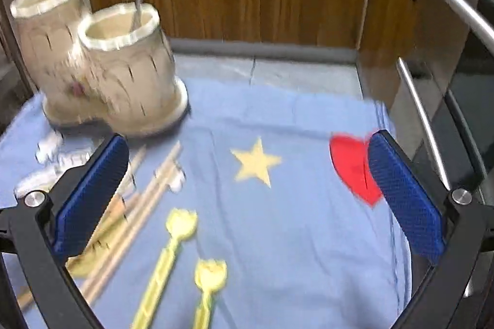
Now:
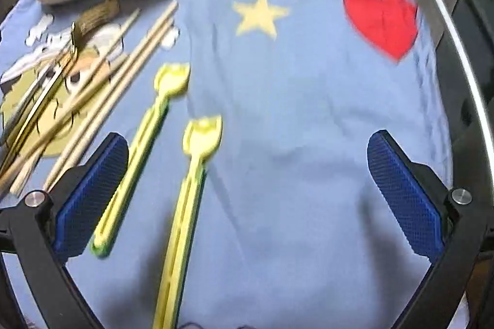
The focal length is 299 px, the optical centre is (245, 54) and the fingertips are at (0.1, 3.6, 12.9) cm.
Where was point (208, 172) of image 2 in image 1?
[217, 302]
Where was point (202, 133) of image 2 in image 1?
[211, 272]
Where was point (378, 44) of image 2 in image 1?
[359, 190]
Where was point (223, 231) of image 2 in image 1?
out of view
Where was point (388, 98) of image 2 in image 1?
[364, 243]
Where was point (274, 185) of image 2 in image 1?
[270, 311]
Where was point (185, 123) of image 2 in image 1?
[196, 263]
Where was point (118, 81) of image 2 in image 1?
[134, 219]
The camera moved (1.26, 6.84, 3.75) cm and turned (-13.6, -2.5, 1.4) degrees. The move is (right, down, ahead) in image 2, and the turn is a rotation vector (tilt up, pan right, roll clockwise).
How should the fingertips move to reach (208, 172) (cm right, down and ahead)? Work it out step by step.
Match in image 1: (217, 302)
Lens distortion: too large to triangulate
Depth ≈ 15.4 cm
Right of the camera ≈ -2.0 cm
Down from the camera ≈ 6.5 cm
Offset = (right, down, depth) − fingertips = (-2.0, 6.5, 15.4) − (0.1, 3.6, 12.9) = (-2.1, 2.9, 2.5) cm
Would closing now pinch that exact spot? no
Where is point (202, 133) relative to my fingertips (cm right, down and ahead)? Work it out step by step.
Match in image 1: (211, 272)
Lens distortion: too large to triangulate
Depth ≈ 17.1 cm
Right of the camera ≈ -2.5 cm
Down from the camera ≈ 4.7 cm
Offset = (right, down, depth) − fingertips = (-2.5, 4.7, 17.1) − (0.1, 3.6, 12.9) = (-2.6, 1.1, 4.2) cm
Would closing now pinch that exact spot? no
